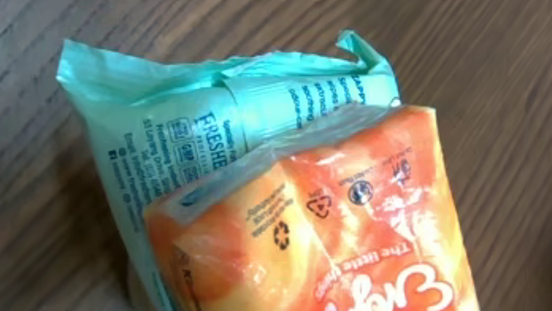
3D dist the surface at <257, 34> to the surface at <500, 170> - 16.4 cm.
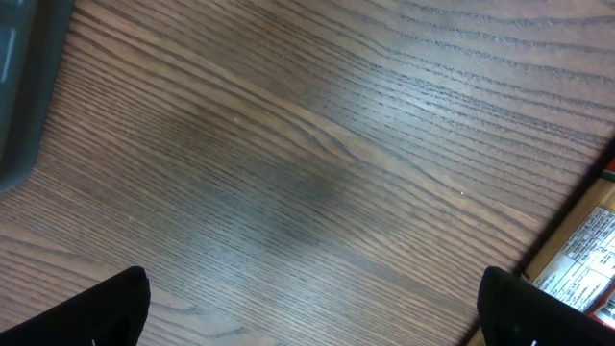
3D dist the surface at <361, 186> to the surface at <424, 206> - 4.3 cm.
